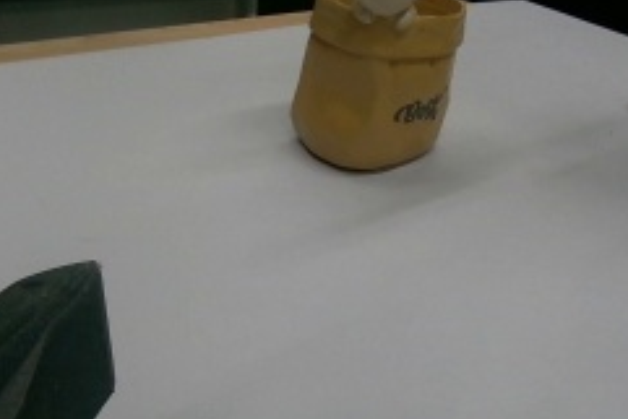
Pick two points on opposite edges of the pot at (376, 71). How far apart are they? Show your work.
Real size ≈ 7.4 cm
Opposite edges: (308, 42), (452, 76)
Size in the image = √((452 − 308)² + (76 − 42)²) = 148 px
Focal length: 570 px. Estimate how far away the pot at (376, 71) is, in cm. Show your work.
Distance from the camera = focal length × real size ÷ size in the image = 570 × 7.4 ÷ 148 = 28.5 cm
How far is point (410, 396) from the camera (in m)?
0.183
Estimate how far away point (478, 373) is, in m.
0.194
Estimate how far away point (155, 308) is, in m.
0.204
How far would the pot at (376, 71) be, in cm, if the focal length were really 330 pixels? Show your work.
Distance from the camera = focal length × real size ÷ size in the image = 330 × 7.4 ÷ 148 = 16.5 cm
